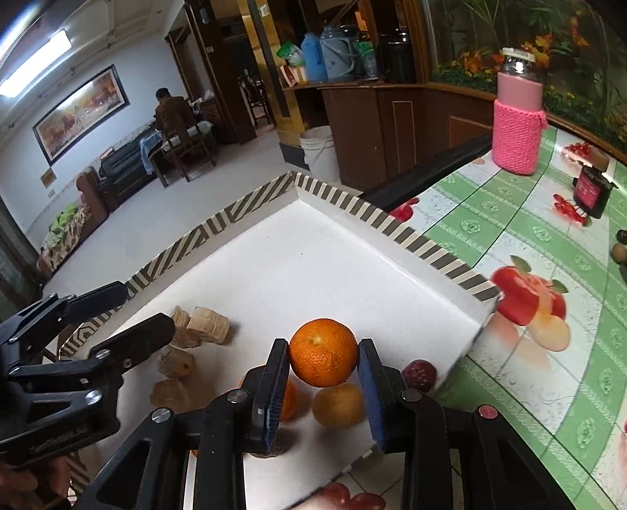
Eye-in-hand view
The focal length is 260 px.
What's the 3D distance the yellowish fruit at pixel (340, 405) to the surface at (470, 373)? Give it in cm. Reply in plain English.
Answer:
Around 9.0 cm, point to point.
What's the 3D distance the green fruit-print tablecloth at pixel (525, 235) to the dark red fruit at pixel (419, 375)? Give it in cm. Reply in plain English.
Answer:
Around 20.0 cm, point to point.
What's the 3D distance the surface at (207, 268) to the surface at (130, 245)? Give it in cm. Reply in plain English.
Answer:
Around 251.7 cm, point to point.
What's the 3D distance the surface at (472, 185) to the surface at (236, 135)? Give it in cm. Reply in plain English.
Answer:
Around 357.1 cm, point to point.
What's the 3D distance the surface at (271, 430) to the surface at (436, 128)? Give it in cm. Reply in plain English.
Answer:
Around 142.2 cm, point to point.
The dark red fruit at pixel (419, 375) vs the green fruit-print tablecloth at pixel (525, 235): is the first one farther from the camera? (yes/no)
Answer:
No.
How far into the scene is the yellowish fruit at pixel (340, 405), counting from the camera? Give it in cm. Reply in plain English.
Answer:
The camera is 11.6 cm from the yellowish fruit at pixel (340, 405).
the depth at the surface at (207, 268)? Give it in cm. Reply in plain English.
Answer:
I'd say 23.5 cm.
